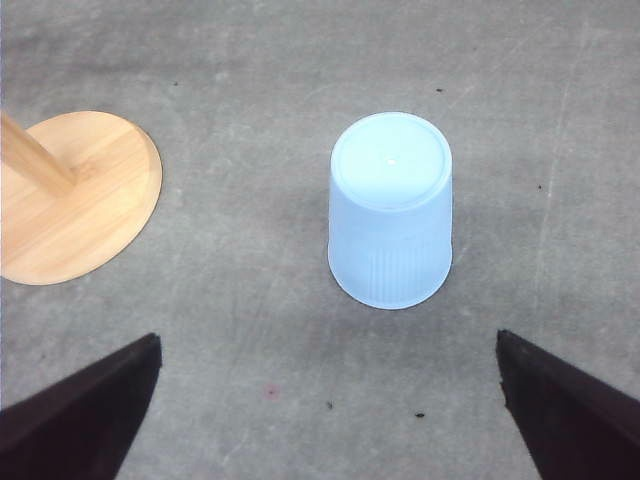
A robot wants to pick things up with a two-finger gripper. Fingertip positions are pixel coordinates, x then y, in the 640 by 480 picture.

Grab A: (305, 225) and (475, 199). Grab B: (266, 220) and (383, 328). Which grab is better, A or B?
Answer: A

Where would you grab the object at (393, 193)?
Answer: [[313, 204], [471, 209]]

